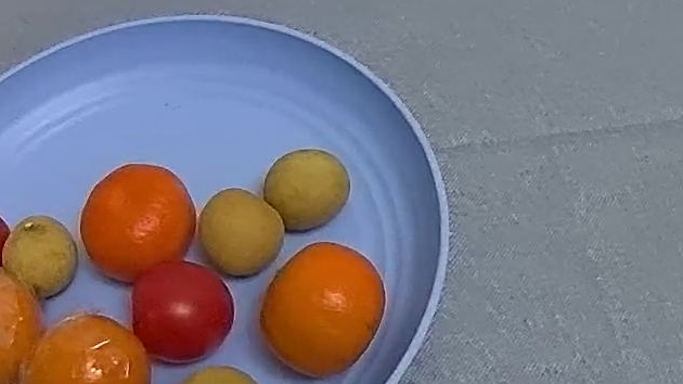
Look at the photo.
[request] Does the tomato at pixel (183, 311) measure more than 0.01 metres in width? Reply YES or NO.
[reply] YES
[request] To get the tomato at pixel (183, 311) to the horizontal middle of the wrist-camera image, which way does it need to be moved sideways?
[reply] Right
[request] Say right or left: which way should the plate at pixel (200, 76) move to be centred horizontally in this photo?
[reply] Right
